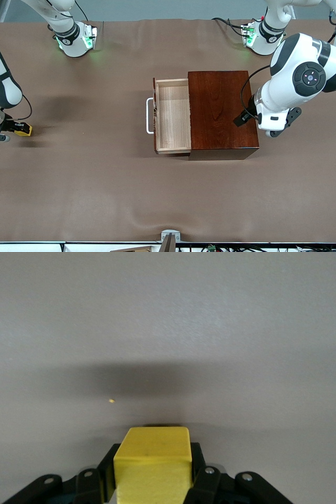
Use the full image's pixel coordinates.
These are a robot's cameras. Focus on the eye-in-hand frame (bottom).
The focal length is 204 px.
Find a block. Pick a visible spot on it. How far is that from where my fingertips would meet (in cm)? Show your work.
Where the fingertips would meet: at (156, 452), depth: about 16.4 cm
Block: at (152, 467), depth: about 12.7 cm
Forward = object depth - fingertip depth = 12.7 - 16.4 = -3.7 cm
Right of the fingertips: about 0.0 cm
Down from the fingertips: about -0.4 cm
Total distance = sqrt(forward^2 + right^2 + down^2) = sqrt((-3.7)^2 + 0.0^2 + (-0.4)^2) = 3.7 cm
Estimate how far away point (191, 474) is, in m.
0.130
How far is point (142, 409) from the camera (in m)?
0.182
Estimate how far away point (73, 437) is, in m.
0.186
